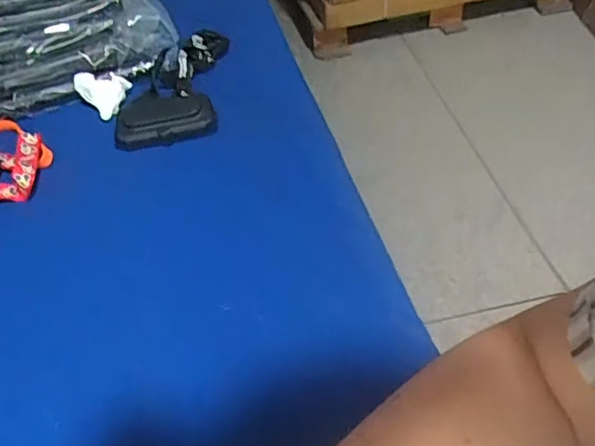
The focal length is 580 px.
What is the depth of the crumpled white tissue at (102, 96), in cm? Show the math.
Opposite edges: (73, 84), (132, 84)
Actual size ≈ 6.9 cm
Size in pixels = 132 - 73 = 59 px
Depth = focal length · actual size / size in pixels = 580 · 6.9 / 59 = 67.8 cm
